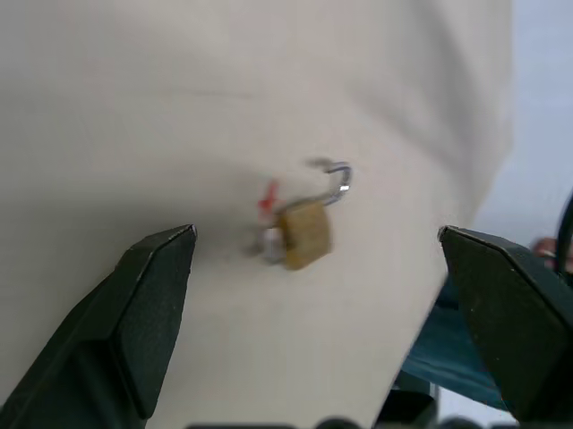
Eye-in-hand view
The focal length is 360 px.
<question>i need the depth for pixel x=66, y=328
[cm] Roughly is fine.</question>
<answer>The distance from the camera to pixel x=66, y=328 is 6 cm.</answer>
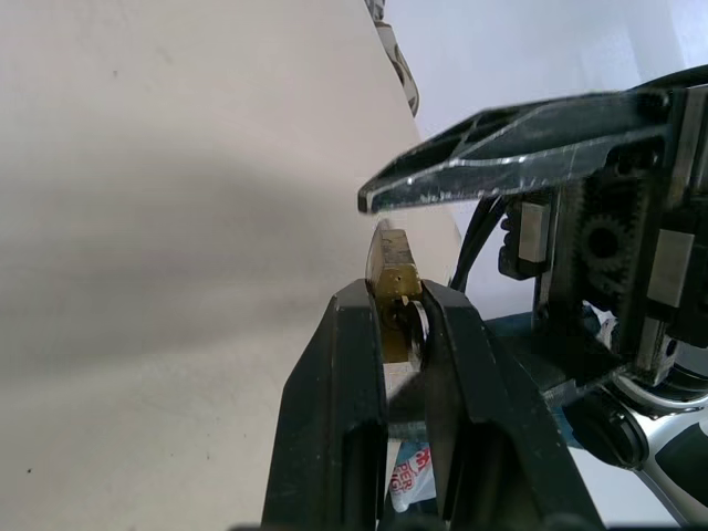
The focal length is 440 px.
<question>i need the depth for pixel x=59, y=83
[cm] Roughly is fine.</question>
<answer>The distance from the camera to pixel x=59, y=83 is 16 cm.</answer>
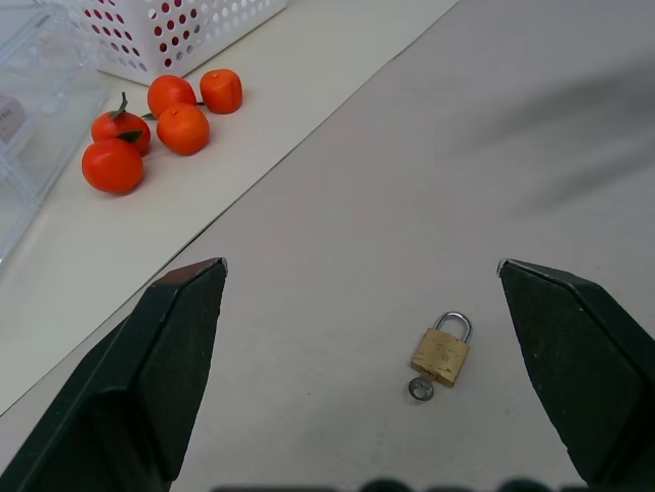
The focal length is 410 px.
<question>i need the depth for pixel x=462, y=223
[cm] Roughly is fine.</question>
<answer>The distance from the camera to pixel x=462, y=223 is 26 cm.</answer>
